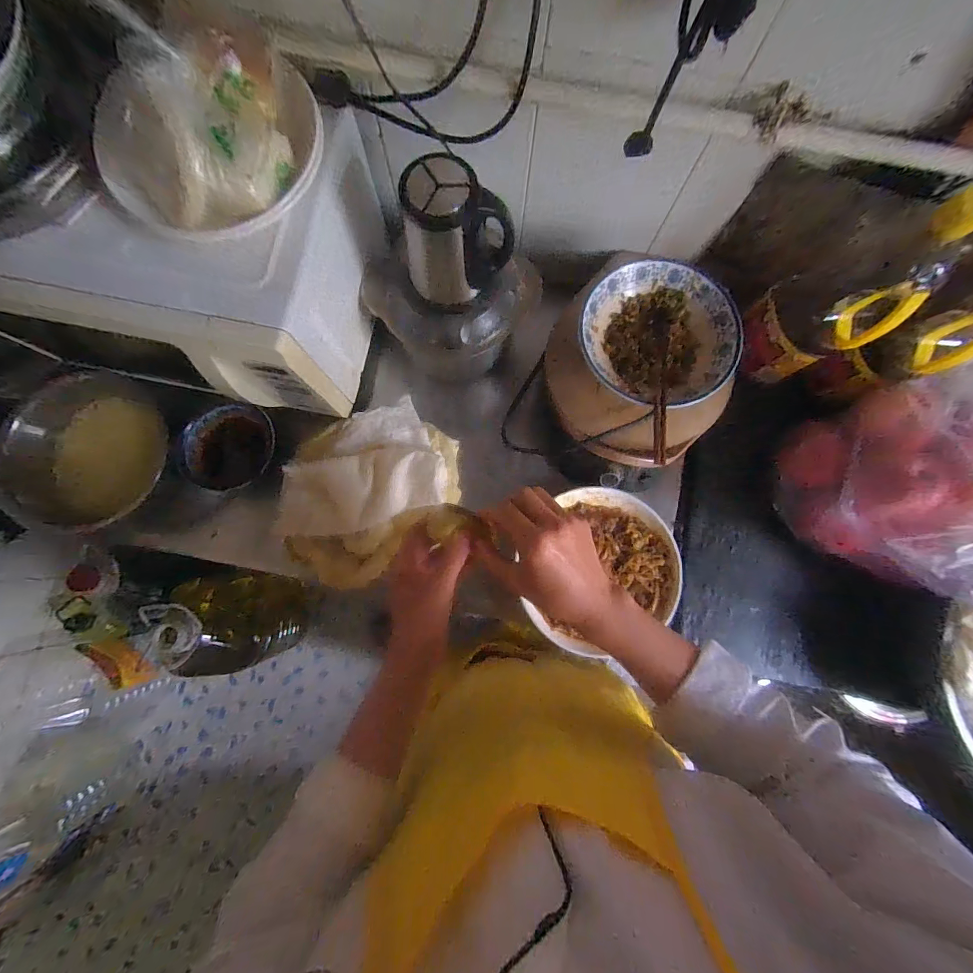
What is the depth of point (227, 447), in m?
0.65
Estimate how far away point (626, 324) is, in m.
0.55
